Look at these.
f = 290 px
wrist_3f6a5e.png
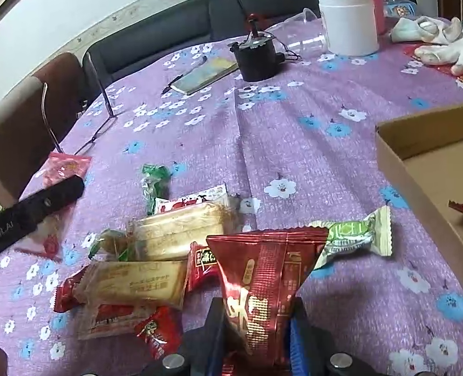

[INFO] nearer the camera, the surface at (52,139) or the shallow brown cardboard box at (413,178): the shallow brown cardboard box at (413,178)
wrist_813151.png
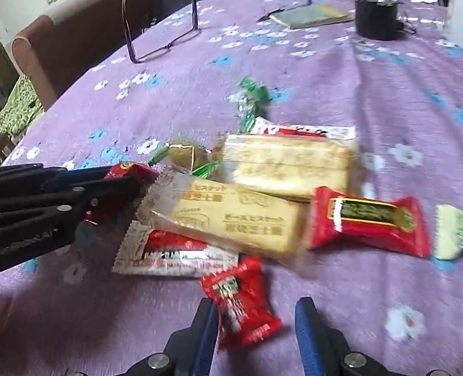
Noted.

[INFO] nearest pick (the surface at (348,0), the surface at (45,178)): the surface at (45,178)
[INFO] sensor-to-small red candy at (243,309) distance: 11.9 cm
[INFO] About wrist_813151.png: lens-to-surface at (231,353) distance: 11.6 cm
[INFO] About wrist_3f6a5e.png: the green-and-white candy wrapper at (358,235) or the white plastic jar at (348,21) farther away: the white plastic jar
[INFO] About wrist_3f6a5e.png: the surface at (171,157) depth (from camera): 31.8 cm
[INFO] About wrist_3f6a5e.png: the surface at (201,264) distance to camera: 18.2 cm
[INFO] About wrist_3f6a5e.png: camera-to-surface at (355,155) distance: 22.8 cm
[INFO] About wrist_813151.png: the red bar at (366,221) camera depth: 12.8 cm
